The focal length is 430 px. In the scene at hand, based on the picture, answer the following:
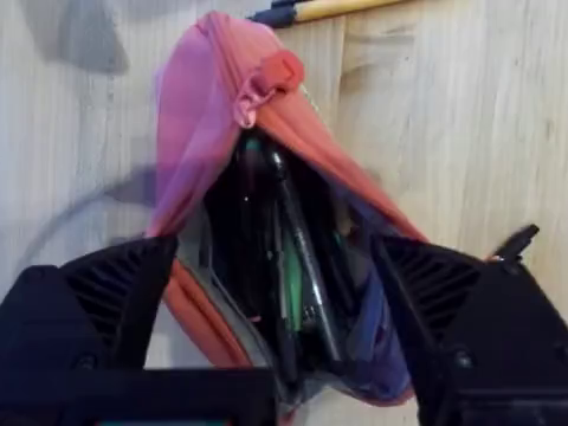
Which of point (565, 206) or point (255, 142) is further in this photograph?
point (565, 206)

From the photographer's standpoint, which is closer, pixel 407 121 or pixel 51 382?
pixel 51 382

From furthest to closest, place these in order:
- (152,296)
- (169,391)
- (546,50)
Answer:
1. (546,50)
2. (152,296)
3. (169,391)

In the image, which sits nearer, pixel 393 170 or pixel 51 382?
pixel 51 382

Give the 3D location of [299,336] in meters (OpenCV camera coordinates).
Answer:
(0.009, 0.071, 0.249)

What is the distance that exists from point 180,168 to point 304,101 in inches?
2.51

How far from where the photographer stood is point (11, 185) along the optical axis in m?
0.251

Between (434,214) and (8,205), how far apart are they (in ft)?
0.873

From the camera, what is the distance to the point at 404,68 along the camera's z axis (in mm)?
277

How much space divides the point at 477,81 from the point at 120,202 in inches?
9.47

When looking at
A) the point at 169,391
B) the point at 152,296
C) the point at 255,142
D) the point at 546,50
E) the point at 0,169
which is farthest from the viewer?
the point at 546,50

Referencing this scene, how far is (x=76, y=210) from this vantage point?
25.8cm

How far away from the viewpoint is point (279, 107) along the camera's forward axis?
191mm

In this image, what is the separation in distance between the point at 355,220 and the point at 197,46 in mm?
129

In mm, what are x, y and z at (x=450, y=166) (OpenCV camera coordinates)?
(109, -31, 288)

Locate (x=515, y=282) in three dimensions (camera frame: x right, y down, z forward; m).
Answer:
(0.082, 0.025, 0.158)

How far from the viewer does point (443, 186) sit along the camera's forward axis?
11.38 inches

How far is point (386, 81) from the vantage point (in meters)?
0.276

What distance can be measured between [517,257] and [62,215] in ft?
0.959

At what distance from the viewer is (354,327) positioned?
0.248 metres

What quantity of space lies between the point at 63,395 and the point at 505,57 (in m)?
0.306

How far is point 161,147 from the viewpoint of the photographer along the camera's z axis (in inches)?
9.28

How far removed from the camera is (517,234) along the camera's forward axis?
0.974 feet
